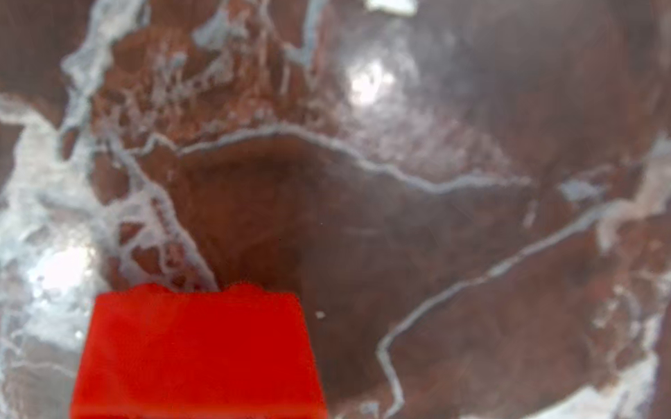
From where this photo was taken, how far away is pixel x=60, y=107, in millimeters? 56mm
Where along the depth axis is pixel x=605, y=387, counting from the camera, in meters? 0.114m
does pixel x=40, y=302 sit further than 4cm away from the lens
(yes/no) yes
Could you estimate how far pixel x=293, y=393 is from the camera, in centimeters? 6.5cm
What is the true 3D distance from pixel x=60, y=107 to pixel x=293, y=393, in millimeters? 47mm
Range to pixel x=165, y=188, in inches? 2.6in
